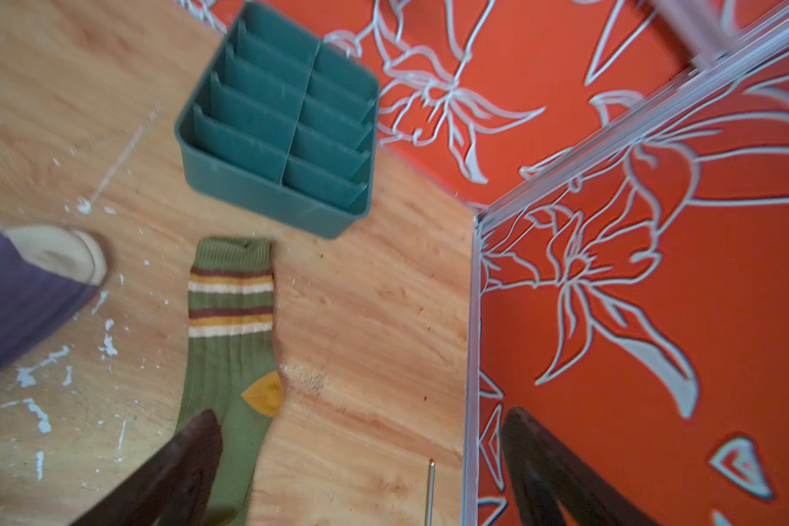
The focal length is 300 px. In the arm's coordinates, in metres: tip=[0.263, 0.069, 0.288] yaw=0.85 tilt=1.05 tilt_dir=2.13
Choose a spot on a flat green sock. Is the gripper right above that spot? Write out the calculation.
Flat green sock: at (230, 346)
Where the gripper would land: (245, 431)
Error right in the image ≈ -0.029 m
Error up in the image ≈ 0.074 m
Image right, in the arm's axes = (cos(yaw), sin(yaw)) = (cos(0.85), sin(0.85)) = (0.660, 0.751)
Image up, in the arm's axes = (-sin(yaw), cos(yaw)) = (-0.751, 0.660)
Move = error right * image right + error up * image up = -0.029 * (0.660, 0.751) + 0.074 * (-0.751, 0.660) = (-0.075, 0.027) m
Goal = tip + move = (0.263, 0.069) + (-0.075, 0.027) = (0.188, 0.096) m
Length of the move = sqrt((-0.075)^2 + 0.027^2) = 0.080 m
Lined up (within 0.02 m)? 0.080 >= 0.02, so no
